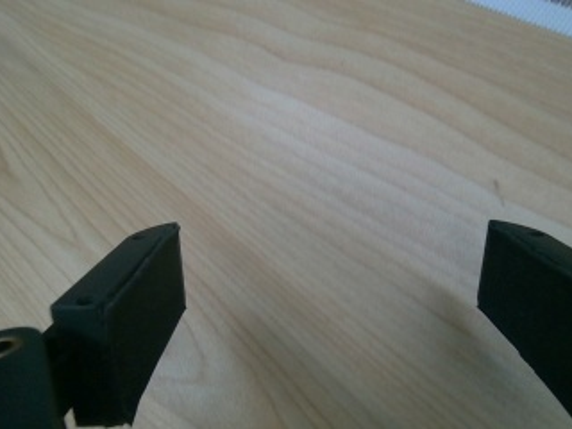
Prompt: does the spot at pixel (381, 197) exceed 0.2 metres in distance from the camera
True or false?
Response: False

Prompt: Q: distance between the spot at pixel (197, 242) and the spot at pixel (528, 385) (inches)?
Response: 4

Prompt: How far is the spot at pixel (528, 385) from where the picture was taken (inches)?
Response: 4

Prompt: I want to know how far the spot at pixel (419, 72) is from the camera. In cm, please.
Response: 15

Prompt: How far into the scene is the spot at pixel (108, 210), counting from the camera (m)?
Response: 0.14

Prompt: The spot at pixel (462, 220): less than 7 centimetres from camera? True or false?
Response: False

